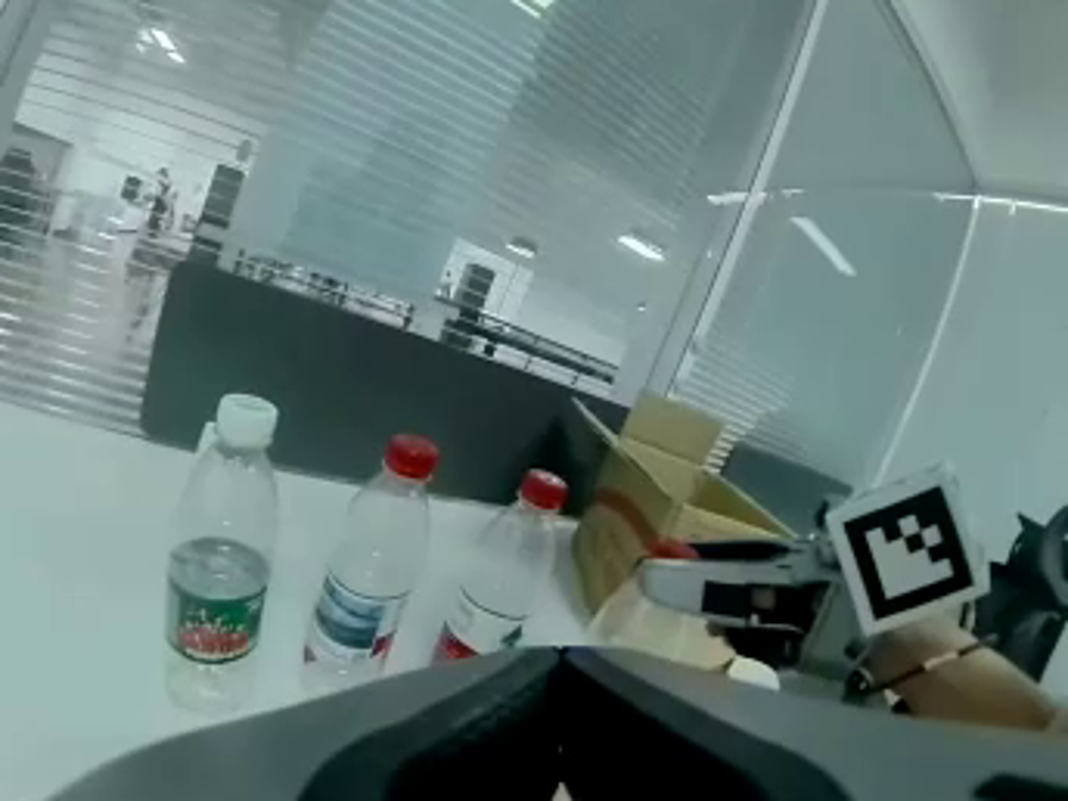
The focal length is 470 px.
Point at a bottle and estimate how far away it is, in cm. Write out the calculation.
Location: (383, 551)
Edge pixels: (340, 543), (420, 571)
Size in the image = √((420 − 340)² + (571 − 543)²) = 85 px
Real size ≈ 5.4 cm
Distance = focal length × real size / size in the image = 470 × 5.4 / 85 = 29.9 cm
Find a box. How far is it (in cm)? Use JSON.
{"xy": [659, 436], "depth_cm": 78.8}
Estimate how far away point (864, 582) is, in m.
0.194
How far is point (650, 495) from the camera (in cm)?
54.6
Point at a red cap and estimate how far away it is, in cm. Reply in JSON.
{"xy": [411, 457], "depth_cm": 28.2}
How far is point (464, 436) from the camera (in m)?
0.742
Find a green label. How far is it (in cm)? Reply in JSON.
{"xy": [206, 628], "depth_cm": 22.5}
